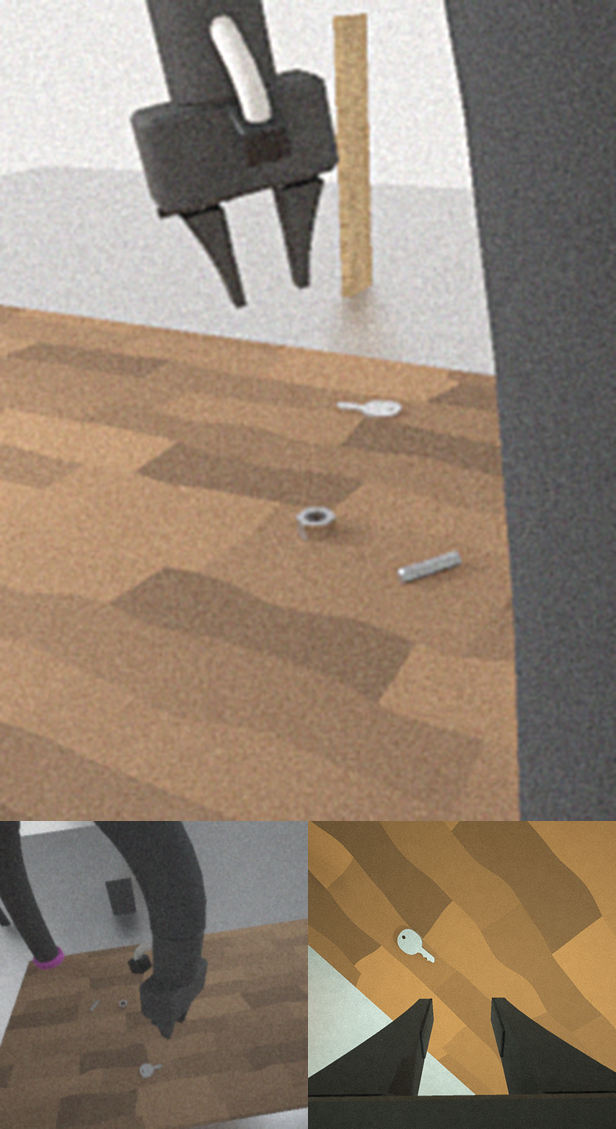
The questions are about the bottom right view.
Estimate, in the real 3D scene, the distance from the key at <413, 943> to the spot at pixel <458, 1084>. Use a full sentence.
Going straight from the key at <413, 943> to the spot at pixel <458, 1084> covers 54.2 in.
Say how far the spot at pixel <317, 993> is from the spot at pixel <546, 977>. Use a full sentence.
The real-world distance between the spot at pixel <317, 993> and the spot at pixel <546, 977> is approximately 56.2 in.
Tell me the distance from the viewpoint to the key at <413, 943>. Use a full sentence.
In this image, the depth of the key at <413, 943> is roughly 8.0 in.
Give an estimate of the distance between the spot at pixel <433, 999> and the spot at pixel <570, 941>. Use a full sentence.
The real-world distance between the spot at pixel <433, 999> and the spot at pixel <570, 941> is approximately 6.2 in.
